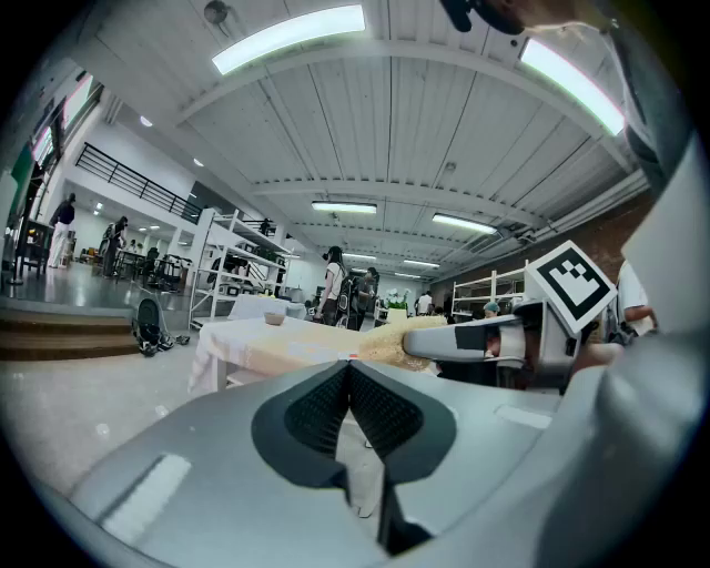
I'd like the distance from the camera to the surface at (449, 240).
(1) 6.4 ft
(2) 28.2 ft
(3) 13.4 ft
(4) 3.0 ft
(3)
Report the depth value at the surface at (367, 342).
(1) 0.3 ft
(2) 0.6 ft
(2)
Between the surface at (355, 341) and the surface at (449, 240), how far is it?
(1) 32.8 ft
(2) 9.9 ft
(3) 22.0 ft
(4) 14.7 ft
(4)
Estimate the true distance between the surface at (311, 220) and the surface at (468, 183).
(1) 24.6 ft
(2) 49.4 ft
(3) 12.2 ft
(3)
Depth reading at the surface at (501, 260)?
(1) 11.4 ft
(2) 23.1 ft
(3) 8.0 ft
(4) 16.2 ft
(1)
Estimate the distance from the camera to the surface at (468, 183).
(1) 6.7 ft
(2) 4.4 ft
(1)
